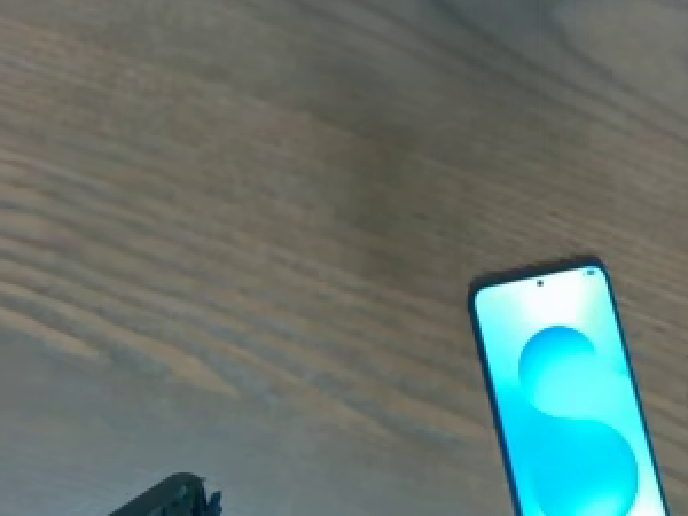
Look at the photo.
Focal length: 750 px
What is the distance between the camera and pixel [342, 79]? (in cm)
39.1 cm
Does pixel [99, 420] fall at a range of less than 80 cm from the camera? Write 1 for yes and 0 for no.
1
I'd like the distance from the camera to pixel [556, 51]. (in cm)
40.4 cm
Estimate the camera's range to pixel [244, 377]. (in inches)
14.0 in
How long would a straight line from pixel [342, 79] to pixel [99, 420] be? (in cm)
20.0 cm
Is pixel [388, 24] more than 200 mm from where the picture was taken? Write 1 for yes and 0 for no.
1
